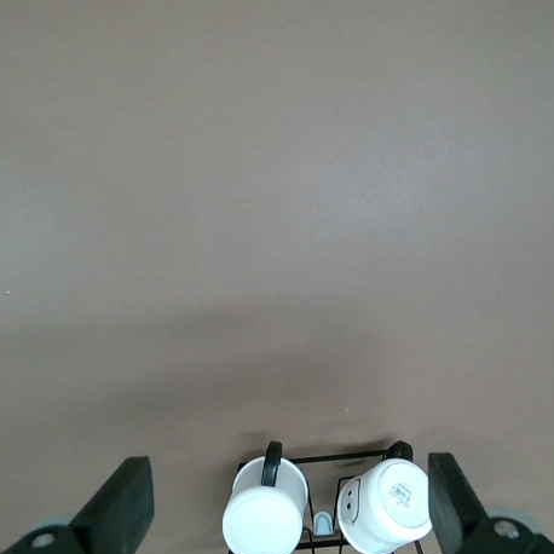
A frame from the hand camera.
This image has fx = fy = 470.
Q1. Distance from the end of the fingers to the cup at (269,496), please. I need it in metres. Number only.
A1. 0.383

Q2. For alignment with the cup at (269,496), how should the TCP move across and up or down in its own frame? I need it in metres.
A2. 0.044 left / 0.201 down

